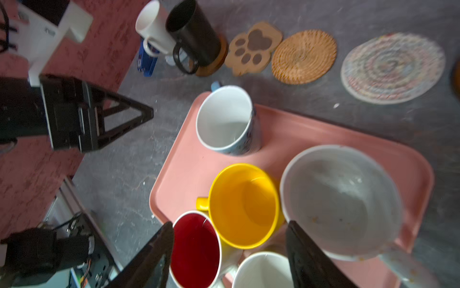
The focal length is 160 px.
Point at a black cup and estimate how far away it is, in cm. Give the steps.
Pixel: (189, 27)
Edge pixels: (175, 45), (209, 24)
Apparent size = √((209 - 175)² + (45 - 24)²) = 40 px
True size ≈ 8.2 cm
Depth = focal length × true size / apparent size = 160 × 8.2 / 40 = 32.8 cm
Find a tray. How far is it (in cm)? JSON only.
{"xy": [192, 166], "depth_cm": 33.6}
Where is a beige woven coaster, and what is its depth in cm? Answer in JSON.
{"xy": [304, 55], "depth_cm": 28.9}
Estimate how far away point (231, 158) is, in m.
0.301
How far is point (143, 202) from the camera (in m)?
0.375
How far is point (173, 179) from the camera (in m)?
0.348
